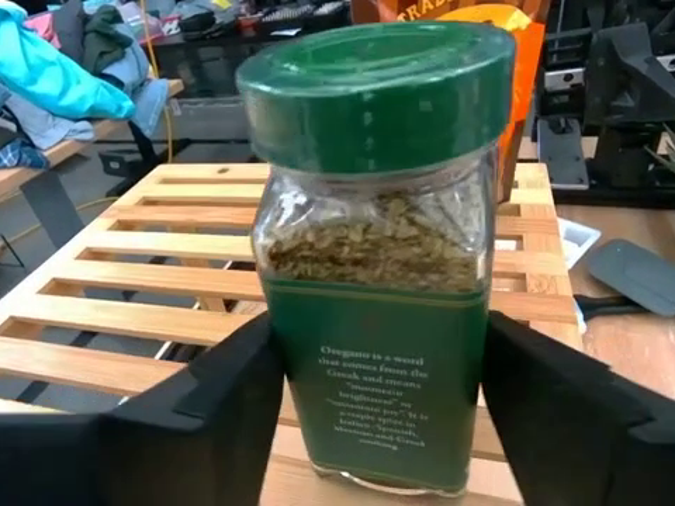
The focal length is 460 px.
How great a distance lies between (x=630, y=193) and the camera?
50.0 centimetres

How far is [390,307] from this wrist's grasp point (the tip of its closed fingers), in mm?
28

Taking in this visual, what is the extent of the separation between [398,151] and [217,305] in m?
0.17

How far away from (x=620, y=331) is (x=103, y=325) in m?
0.39

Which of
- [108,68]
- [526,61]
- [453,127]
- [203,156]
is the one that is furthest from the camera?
[203,156]

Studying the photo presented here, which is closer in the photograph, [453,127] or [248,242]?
[453,127]

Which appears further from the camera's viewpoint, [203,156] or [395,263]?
[203,156]

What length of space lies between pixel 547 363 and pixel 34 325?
0.719ft

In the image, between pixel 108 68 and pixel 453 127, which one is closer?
pixel 453 127

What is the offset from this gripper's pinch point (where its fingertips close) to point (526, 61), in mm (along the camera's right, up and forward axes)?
(73, 102, 86)

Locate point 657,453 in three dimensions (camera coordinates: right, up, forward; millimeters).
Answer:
(36, -23, 52)

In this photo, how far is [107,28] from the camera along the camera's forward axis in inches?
47.91

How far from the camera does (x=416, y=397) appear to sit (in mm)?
95

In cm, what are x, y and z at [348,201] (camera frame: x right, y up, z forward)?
(0.2, 0.9, 7.7)

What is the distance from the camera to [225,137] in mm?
3360

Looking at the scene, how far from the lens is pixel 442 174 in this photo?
2.88 inches

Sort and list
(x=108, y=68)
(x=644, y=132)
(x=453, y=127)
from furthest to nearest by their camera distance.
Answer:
1. (x=108, y=68)
2. (x=644, y=132)
3. (x=453, y=127)

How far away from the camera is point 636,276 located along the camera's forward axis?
41.2 cm

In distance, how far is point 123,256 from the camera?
0.25 metres

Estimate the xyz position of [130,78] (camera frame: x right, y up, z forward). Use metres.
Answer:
(-0.577, 0.486, 1.249)

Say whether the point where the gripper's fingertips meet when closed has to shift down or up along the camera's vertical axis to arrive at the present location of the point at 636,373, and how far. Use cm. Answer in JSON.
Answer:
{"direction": "down", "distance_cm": 7.1}

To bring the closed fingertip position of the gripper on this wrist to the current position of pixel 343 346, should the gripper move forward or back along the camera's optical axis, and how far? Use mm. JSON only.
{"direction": "back", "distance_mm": 18}

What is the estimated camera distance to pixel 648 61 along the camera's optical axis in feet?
0.93

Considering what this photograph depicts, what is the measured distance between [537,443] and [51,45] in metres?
1.34

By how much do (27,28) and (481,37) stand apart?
4.302 feet

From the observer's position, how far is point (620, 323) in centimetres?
38.6
